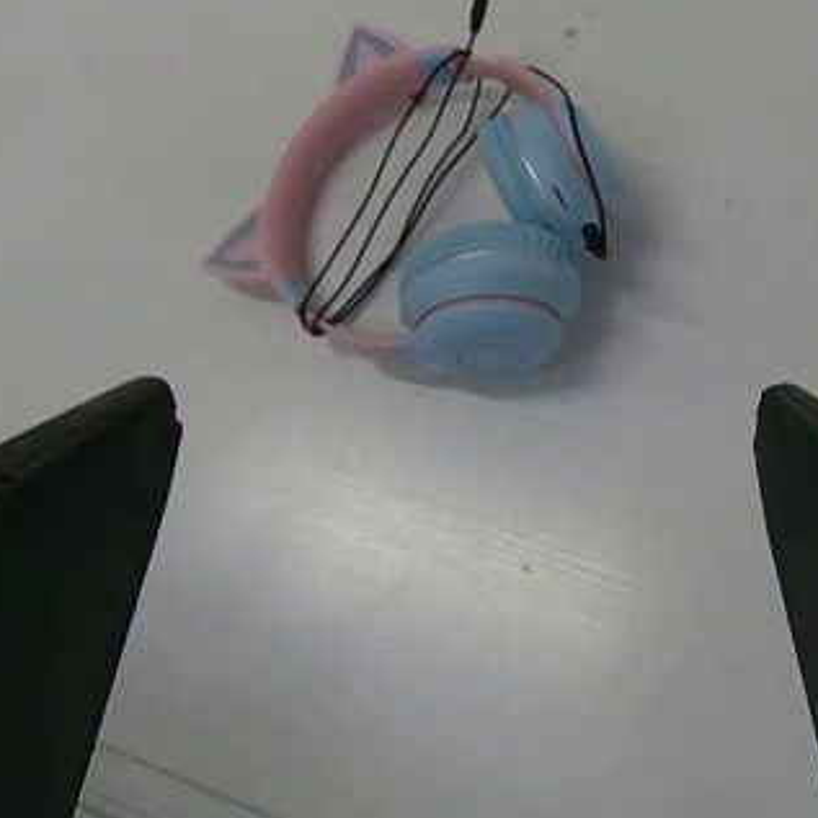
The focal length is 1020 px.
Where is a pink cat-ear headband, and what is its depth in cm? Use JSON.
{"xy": [491, 292], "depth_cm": 45.0}
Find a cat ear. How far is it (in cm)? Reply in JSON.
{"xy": [370, 47], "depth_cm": 62.7}
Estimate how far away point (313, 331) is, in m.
0.533
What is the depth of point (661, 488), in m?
0.469
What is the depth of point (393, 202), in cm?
57.5
